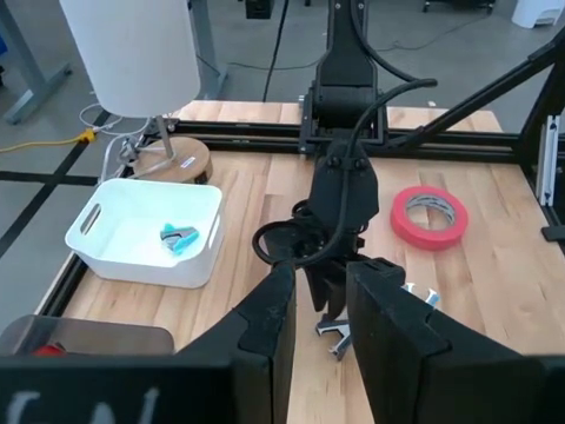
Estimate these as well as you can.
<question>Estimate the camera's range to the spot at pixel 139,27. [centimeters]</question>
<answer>47.7 centimeters.</answer>
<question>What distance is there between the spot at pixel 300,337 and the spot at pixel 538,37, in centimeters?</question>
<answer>363.2 centimeters.</answer>
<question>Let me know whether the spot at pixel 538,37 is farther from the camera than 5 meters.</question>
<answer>No.</answer>
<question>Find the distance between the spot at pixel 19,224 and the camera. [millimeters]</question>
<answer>1813 millimeters.</answer>
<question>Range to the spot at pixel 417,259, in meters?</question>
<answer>0.573 meters.</answer>
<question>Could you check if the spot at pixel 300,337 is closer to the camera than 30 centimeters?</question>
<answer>No.</answer>
